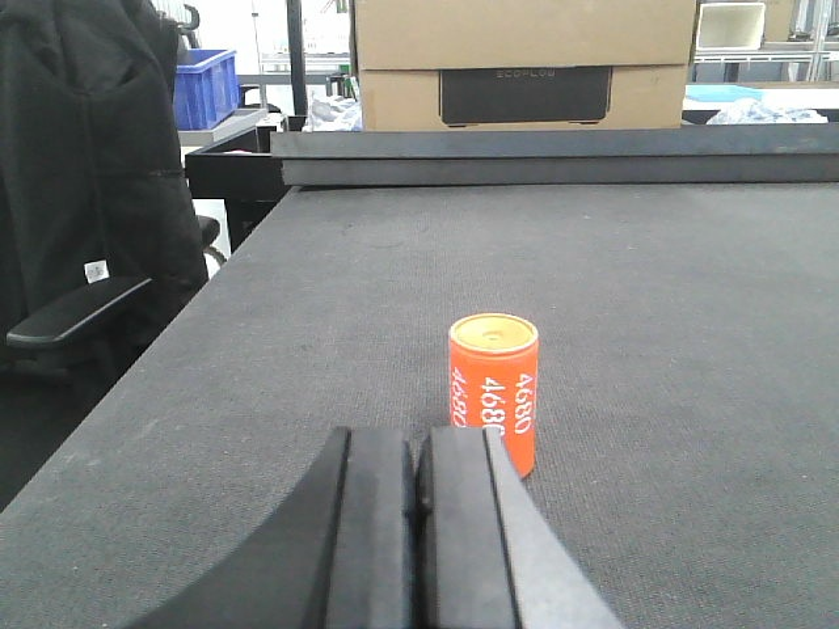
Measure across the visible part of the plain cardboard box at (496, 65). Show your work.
Physical span ≈ 44.7 cm
Endpoints: (358, 65), (686, 65)
Span in the image = 686 - 358 = 328 px
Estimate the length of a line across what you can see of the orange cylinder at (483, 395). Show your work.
Physical span ≈ 4.3 cm
Endpoints: (450, 395), (535, 395)
Span in the image = 535 - 450 = 85 px
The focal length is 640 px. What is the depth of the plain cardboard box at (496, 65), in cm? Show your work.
Distance = focal length * physical span / span in the image = 640 * 44.7 / 328 = 87.2 cm
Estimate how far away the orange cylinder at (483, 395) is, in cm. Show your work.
Distance = focal length * physical span / span in the image = 640 * 4.3 / 85 = 32.4 cm
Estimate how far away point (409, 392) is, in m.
0.424
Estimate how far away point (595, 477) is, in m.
0.343
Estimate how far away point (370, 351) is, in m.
0.477
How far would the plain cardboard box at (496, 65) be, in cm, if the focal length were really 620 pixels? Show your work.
Distance = focal length * physical span / span in the image = 620 * 44.7 / 328 = 84.5 cm
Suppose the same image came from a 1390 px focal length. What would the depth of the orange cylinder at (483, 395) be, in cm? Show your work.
Distance = focal length * physical span / span in the image = 1390 * 4.3 / 85 = 70.3 cm
